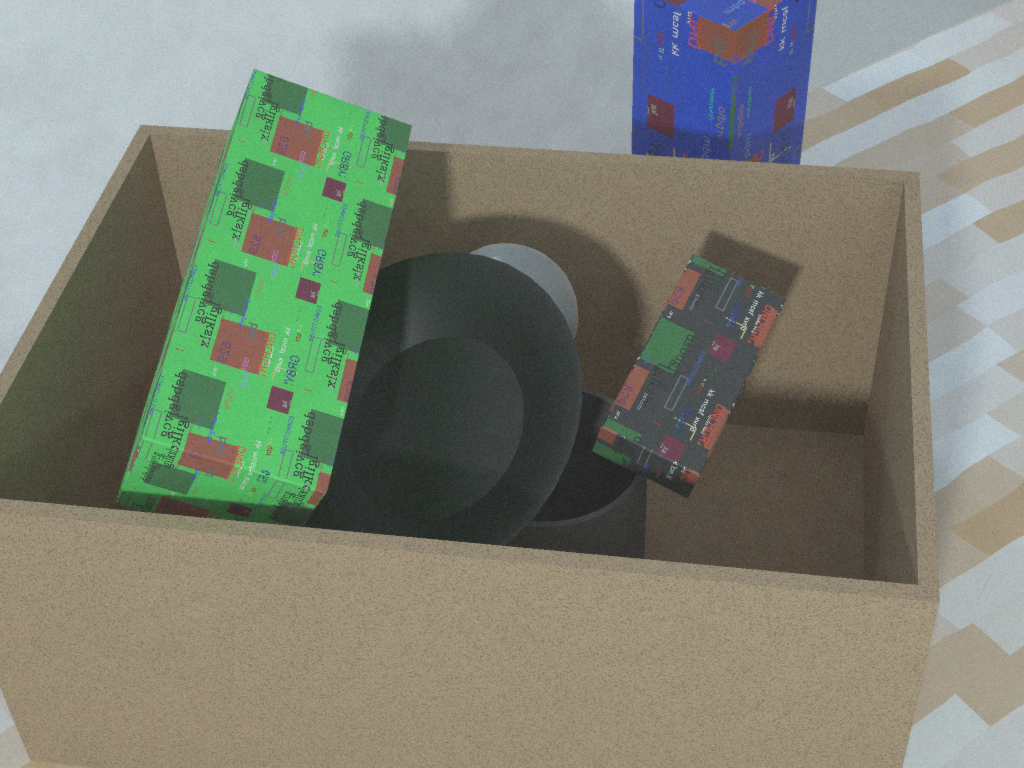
Measure pixel 830,86 to the box seen at 688,376, straight line.
A. 48.6 centimeters B. 33.2 centimeters
A
Measure the plate seen at 455,405 to pixel 363,686, straight line.
A. 22.6 centimeters B. 12.7 centimeters
B
Measure pixel 726,452 to pixel 721,499, straight line.
A. 3.4 centimeters B. 5.5 centimeters C. 8.8 centimeters D. 2.2 centimeters
A
Measure pixel 665,393 to pixel 261,580, straight line.
A. 19.3 centimeters B. 8.9 centimeters C. 1.9 centimeters D. 4.1 centimeters
A
